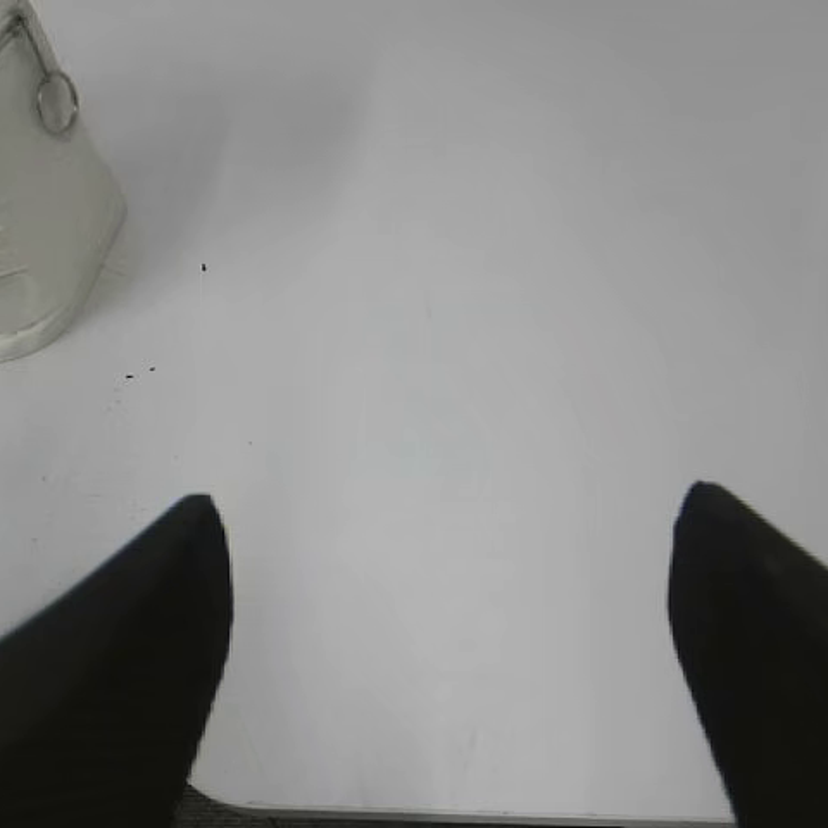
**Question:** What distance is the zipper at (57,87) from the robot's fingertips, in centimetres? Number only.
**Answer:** 35.8

